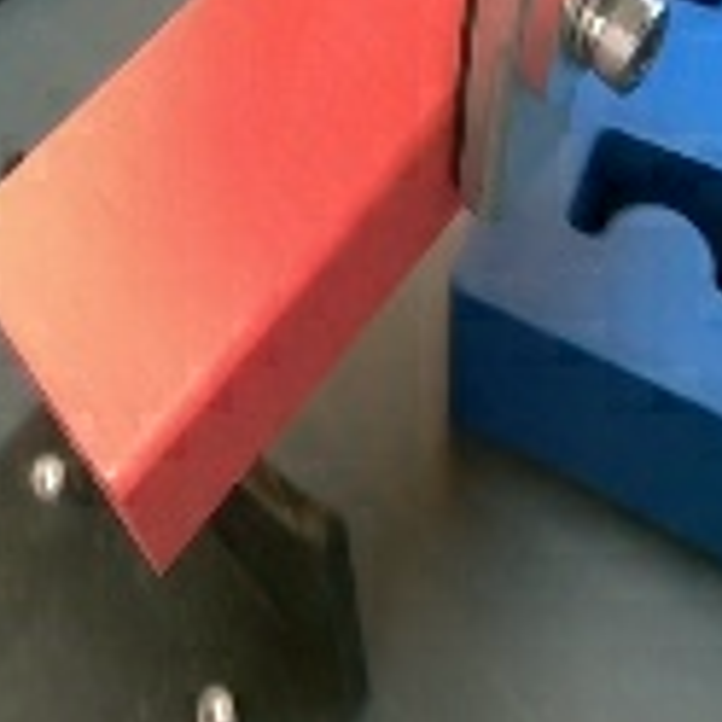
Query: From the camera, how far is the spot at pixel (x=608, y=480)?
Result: 0.255 m
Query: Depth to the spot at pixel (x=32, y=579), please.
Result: 0.257 m
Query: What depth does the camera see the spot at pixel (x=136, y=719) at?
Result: 0.239 m
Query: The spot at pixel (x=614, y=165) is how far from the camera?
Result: 0.263 m
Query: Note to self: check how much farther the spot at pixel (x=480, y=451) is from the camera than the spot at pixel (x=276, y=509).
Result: 0.077 m
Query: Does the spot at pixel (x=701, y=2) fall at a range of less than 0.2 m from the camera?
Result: no
